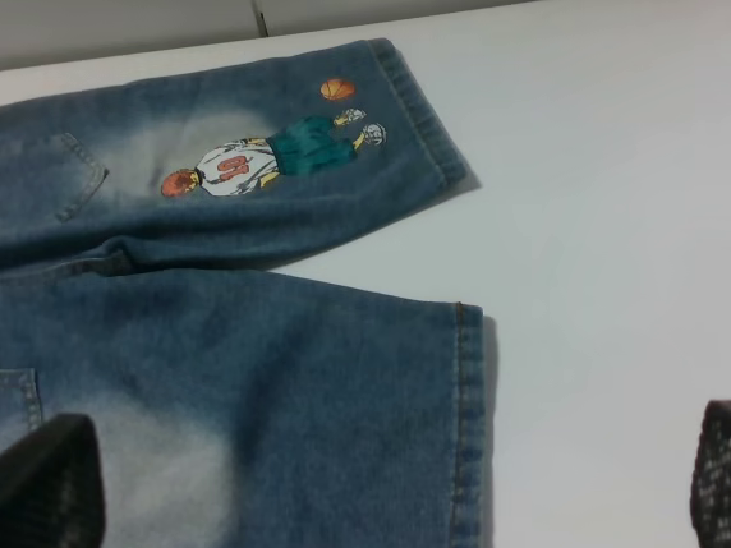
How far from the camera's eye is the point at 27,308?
47.9 cm

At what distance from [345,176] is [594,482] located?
0.854 feet

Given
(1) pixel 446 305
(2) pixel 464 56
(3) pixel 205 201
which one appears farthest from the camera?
(2) pixel 464 56

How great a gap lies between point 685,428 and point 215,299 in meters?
0.27

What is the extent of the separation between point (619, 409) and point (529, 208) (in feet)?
0.50

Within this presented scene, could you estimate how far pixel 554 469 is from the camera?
15.48 inches

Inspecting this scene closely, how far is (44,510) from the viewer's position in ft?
0.31

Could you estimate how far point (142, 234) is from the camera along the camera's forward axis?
0.51 meters

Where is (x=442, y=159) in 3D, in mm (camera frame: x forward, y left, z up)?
(539, -54, 80)

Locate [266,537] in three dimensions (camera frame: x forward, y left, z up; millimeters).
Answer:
(384, 48, -129)

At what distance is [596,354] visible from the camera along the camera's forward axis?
0.43m

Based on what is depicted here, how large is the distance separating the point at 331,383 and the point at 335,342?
2.8 centimetres

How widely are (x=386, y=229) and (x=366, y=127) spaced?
0.10 meters

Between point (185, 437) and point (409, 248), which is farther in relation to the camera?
point (409, 248)

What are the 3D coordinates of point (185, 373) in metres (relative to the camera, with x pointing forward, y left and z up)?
(0.449, 0.103, -0.057)

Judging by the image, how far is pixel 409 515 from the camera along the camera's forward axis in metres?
0.38

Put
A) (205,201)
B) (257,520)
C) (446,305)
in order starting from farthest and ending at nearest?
(205,201), (446,305), (257,520)

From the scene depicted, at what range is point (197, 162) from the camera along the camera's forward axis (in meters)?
0.57

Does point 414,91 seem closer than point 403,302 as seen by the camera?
No

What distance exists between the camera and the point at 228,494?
400 millimetres

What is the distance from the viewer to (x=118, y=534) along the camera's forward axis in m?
0.39

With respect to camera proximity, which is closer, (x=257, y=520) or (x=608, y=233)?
(x=257, y=520)
